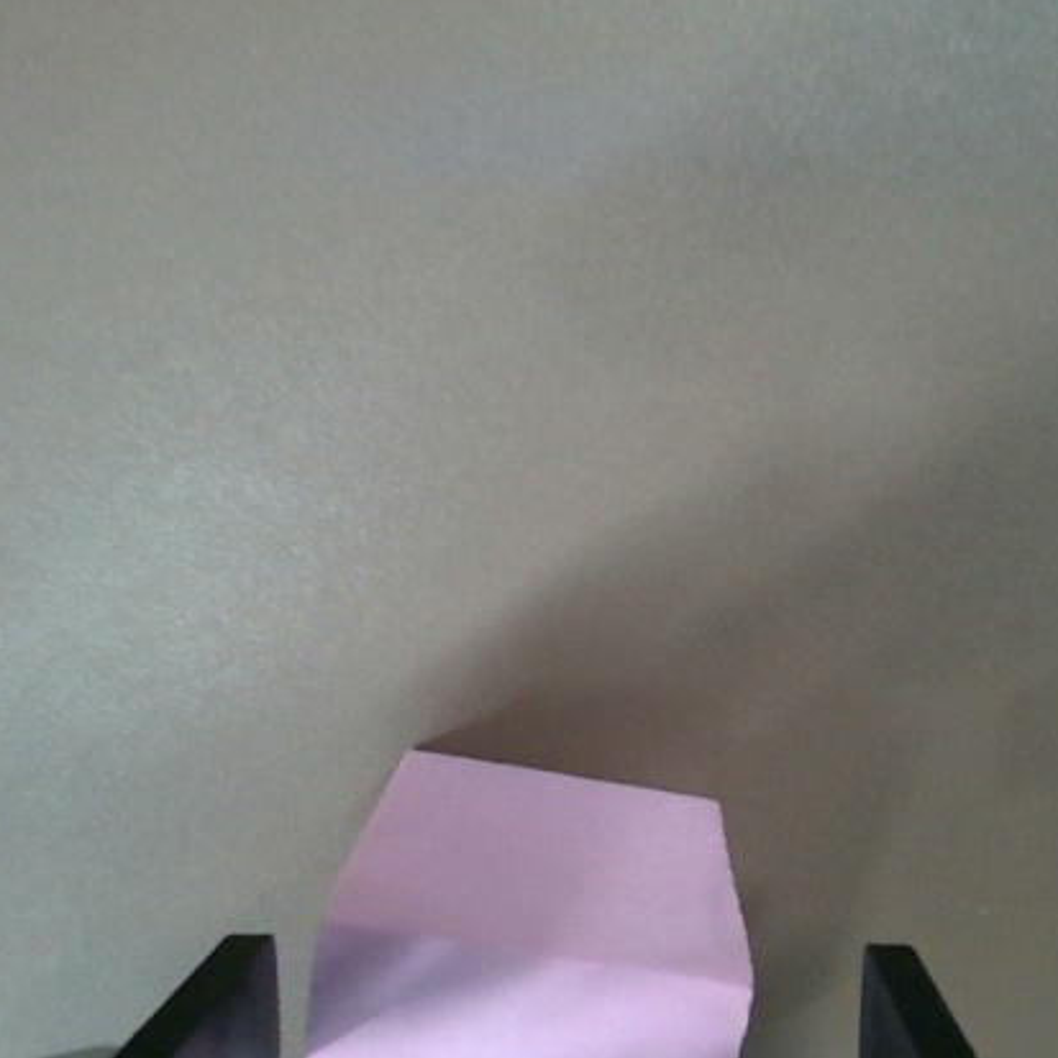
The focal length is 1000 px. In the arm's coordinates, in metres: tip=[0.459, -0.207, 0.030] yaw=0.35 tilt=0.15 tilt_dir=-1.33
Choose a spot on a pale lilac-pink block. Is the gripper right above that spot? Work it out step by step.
Pale lilac-pink block: at (539, 1018)
Going straight down, the gripper lands at: (570, 993)
Offset right in the image ≈ -0.003 m
Offset up in the image ≈ 0.013 m, after correcting for the viewing angle (in raw pixels, the point is below the landing spot)
Image right, in the arm's axes = (cos(yaw), sin(yaw)) = (cos(0.35), sin(0.35)) = (0.939, 0.343)
Image up, in the arm's axes = (-sin(yaw), cos(yaw)) = (-0.343, 0.939)
Move = offset right * image right + offset up * image up = -0.003 * (0.939, 0.343) + 0.013 * (-0.343, 0.939) = (-0.007, 0.011) m
New position = tip + move = (0.459, -0.207) + (-0.007, 0.011) = (0.452, -0.196) m
Distance to move = sqrt((-0.007)^2 + 0.011^2) = 0.013 m
Lined up (within 0.02 m)? 0.013 < 0.02, so yes
